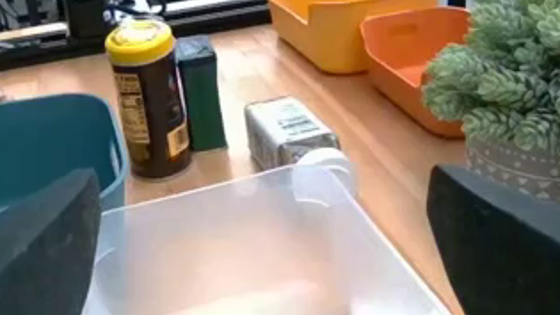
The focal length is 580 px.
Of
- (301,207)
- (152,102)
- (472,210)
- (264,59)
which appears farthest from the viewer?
(264,59)

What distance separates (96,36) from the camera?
0.713 m

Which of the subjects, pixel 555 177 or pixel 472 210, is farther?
pixel 555 177

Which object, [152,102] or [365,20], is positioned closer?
[152,102]

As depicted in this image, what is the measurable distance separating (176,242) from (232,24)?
0.542 m

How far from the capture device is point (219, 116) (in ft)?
1.521

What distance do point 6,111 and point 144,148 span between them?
0.340ft

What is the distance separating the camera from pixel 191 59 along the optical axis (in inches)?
17.06

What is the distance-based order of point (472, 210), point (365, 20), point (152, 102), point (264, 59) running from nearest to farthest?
point (472, 210)
point (152, 102)
point (365, 20)
point (264, 59)

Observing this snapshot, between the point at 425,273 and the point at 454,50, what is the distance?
140mm

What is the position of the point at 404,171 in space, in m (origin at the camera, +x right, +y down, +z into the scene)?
(0.087, 0.009, 0.426)

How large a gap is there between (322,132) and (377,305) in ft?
0.452

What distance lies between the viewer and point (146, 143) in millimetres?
424

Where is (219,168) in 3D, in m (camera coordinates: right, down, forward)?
(-0.048, 0.008, 0.447)

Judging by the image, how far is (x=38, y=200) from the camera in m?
0.086

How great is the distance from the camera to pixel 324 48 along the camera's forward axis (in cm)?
58.3

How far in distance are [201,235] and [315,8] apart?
0.329 meters

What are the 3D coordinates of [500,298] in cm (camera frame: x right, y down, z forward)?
(3.2, 2.0, 9.1)

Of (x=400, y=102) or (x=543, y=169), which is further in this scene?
(x=400, y=102)

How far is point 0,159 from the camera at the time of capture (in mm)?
385

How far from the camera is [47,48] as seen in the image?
72.3 centimetres

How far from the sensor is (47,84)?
0.654 meters

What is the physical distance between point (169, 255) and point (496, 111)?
18.7 cm
